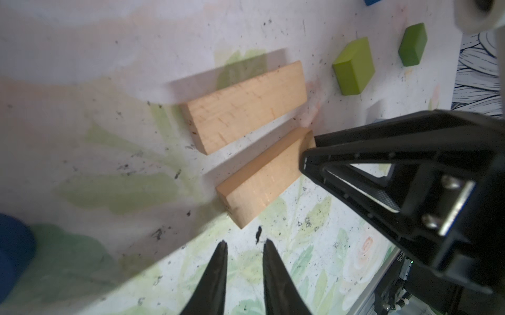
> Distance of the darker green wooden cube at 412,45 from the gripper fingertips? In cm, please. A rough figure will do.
27 cm
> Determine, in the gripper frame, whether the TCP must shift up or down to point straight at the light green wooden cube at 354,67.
up
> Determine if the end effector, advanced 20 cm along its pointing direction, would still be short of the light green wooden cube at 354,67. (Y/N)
N
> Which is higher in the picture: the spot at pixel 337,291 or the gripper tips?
the gripper tips
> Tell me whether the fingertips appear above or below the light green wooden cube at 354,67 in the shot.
below
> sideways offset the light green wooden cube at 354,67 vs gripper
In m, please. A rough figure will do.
right by 0.09 m
